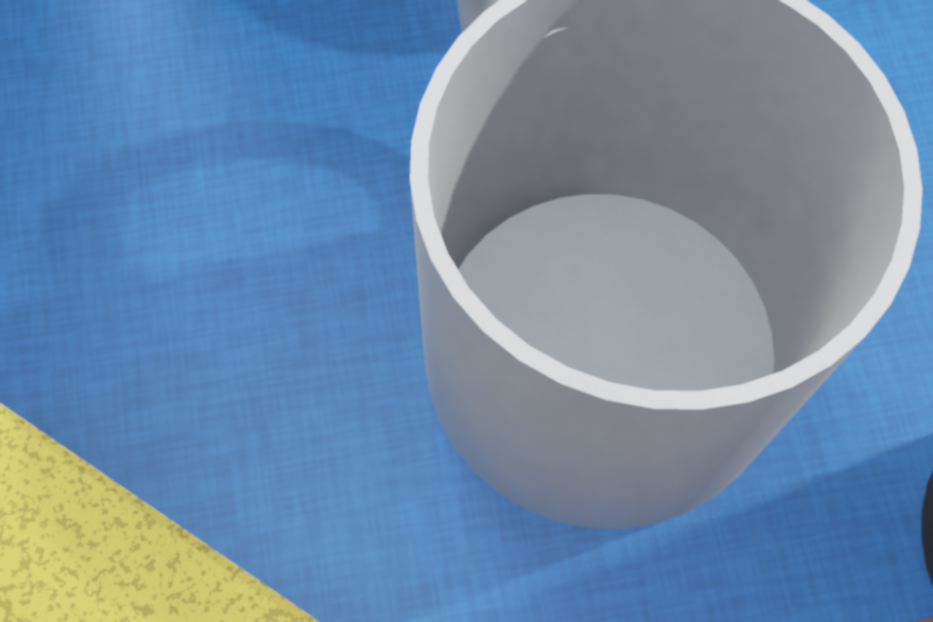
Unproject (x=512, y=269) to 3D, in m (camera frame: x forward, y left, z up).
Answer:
(0.301, -0.011, 0.010)

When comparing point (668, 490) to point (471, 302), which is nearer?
point (471, 302)

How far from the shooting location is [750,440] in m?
0.227

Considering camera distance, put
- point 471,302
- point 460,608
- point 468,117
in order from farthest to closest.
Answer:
point 460,608 > point 468,117 > point 471,302

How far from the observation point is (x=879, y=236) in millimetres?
218

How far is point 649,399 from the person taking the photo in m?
0.193

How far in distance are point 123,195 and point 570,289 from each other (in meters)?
0.117

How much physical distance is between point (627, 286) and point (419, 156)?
0.104 metres

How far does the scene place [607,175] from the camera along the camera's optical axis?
0.980 feet

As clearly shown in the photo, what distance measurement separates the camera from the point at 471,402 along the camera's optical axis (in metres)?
0.239

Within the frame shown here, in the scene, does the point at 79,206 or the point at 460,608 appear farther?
the point at 79,206

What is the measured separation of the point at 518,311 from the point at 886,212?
0.340 feet

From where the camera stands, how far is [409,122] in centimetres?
32.0

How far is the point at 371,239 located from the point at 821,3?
0.142 metres

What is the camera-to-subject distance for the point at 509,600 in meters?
0.275

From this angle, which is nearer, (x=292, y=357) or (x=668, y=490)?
(x=668, y=490)

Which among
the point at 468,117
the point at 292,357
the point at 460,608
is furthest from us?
the point at 292,357

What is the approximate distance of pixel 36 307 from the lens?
30.0cm

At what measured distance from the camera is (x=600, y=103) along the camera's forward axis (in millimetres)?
267

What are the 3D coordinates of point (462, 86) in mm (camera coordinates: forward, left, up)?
(224, 1, 41)

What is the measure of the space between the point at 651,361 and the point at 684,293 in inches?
0.77

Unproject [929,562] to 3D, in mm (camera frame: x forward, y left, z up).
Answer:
(272, -104, -56)
